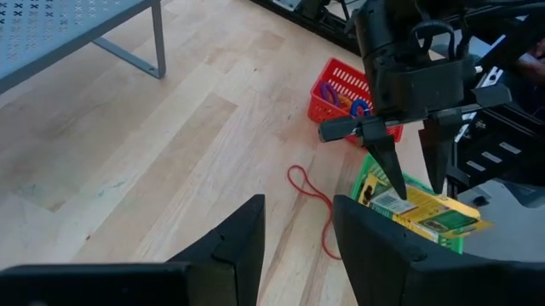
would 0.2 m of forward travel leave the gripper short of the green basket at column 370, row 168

Yes

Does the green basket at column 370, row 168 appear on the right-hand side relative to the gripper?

Yes

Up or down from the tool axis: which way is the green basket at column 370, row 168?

Down

